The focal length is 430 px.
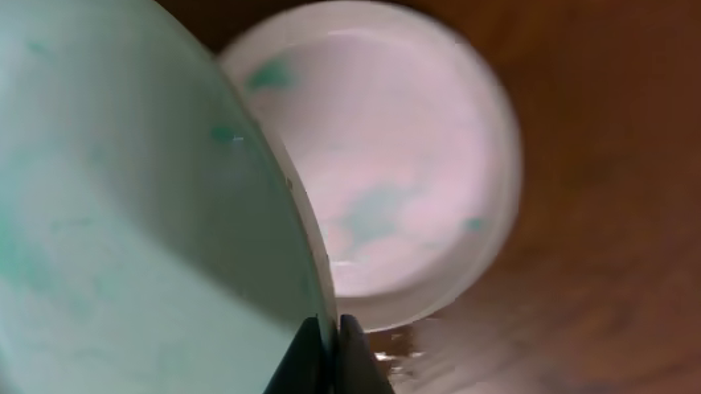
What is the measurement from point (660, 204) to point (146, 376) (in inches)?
11.44

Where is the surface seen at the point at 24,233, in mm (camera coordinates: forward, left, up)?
(122, 98, -11)

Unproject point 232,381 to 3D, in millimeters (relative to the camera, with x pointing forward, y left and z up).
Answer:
(110, 31, -48)

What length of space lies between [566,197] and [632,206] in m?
0.040

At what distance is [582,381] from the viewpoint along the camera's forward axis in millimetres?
283

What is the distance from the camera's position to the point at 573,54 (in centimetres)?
25.5

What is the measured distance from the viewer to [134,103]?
10.5 centimetres

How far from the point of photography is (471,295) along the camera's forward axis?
27.5 cm

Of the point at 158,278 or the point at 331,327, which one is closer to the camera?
the point at 331,327

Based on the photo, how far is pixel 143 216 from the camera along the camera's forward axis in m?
0.110

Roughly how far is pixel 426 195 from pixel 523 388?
0.143 metres

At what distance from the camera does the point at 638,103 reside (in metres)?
0.260

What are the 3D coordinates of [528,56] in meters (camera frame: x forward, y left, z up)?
(0.255, -0.103, 0.082)

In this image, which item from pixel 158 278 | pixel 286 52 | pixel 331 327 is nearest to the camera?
pixel 331 327

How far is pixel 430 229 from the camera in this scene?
260 mm

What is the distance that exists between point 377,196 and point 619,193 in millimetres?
146

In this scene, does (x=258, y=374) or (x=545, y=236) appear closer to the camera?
(x=258, y=374)

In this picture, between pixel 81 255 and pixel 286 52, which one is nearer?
pixel 81 255

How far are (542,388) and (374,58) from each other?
0.766 ft

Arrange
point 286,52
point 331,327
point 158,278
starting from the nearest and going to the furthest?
point 331,327 < point 158,278 < point 286,52

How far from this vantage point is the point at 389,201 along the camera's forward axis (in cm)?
26.0

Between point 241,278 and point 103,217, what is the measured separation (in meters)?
0.044

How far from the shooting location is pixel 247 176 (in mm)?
101
